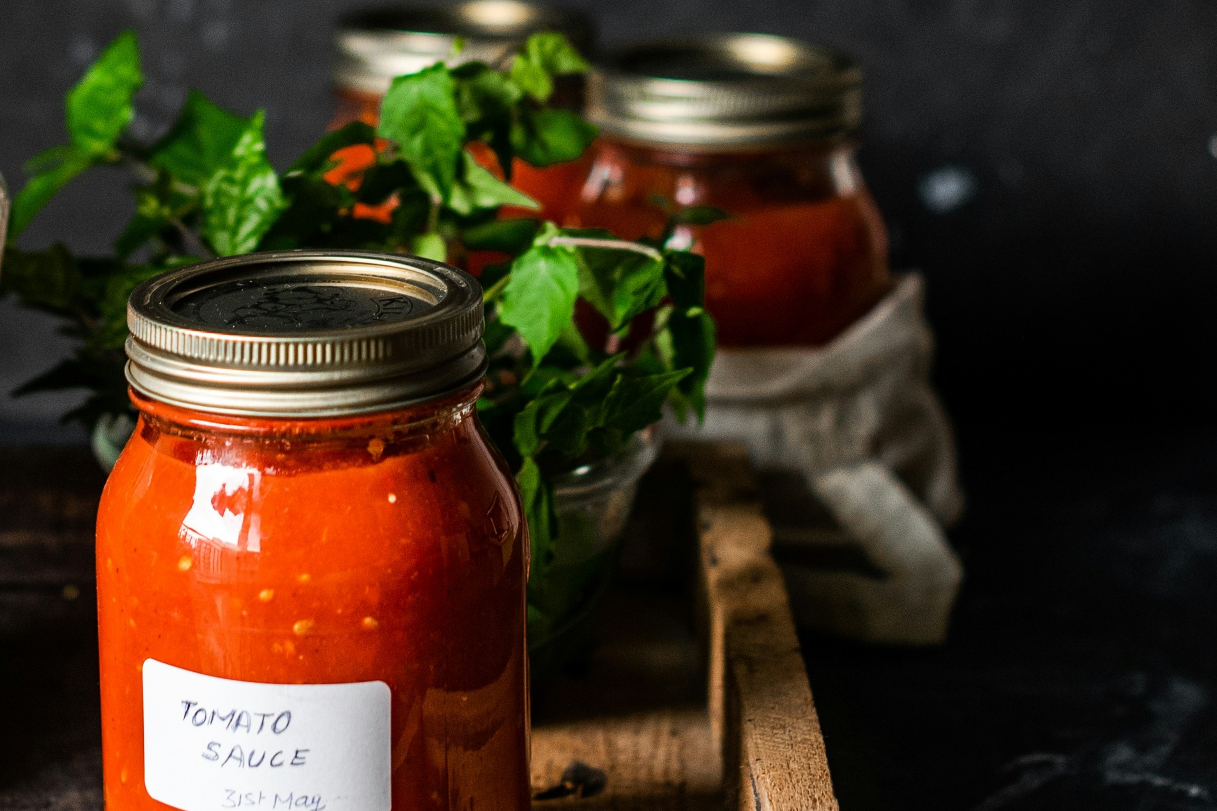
So how far is the gold metal lid at x=305, y=332 from the beige linen cloth at x=856, y=468?
[A] 0.317 meters
[B] 0.629 meters
A
At what distance from the camera does the beige linen cloth at x=856, y=468 appear?
[A] 1.800 meters
[B] 1.261 meters
[C] 0.883 meters
[D] 0.619 meters
C
Tell me the distance from the viewpoint to the gold metal lid at x=305, y=332.
[A] 0.316 meters
[B] 0.613 meters
B
Along the viewing direction, how far away is pixel x=1075, y=688?
[A] 2.533 meters
[B] 0.834 meters
[C] 1.454 meters
[D] 0.479 meters
B
Distance of pixel x=1109, y=237 from camera < 0.62 meters?
[A] No
[B] Yes
A
Which is closer to the camera if you compare pixel x=250, y=59 and pixel x=28, y=770?
[A] pixel x=250, y=59
[B] pixel x=28, y=770
B
